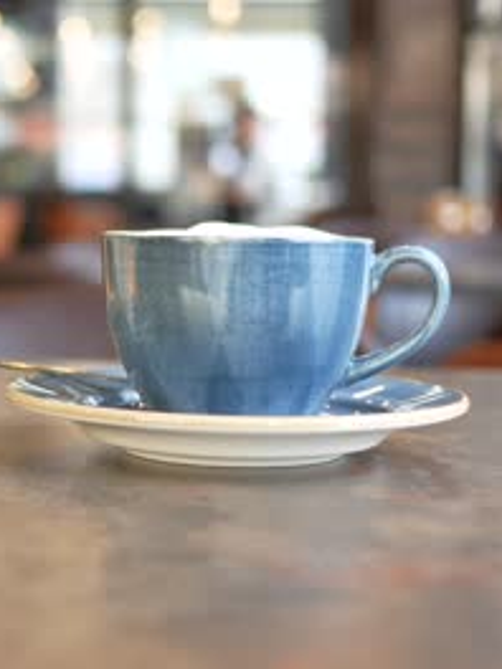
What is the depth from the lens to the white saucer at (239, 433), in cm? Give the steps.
Edges: (12, 401), (471, 404)
Actual size parallel to the image plane ≈ 19.4 cm
Size in the image = sqrt((471 - 12)^2 + (404 - 401)^2) = 459 px
Focal length ≈ 1450 px
Depth = focal length * actual size / size in the image = 1450 * 19.4 / 459 = 61.3 cm
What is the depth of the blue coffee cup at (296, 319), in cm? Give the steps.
Edges: (105, 308), (448, 308)
Actual size parallel to the image plane ≈ 15.5 cm
Size in the image = 448 - 105 = 343 px
Depth = focal length * actual size / size in the image = 1450 * 15.5 / 343 = 65.5 cm
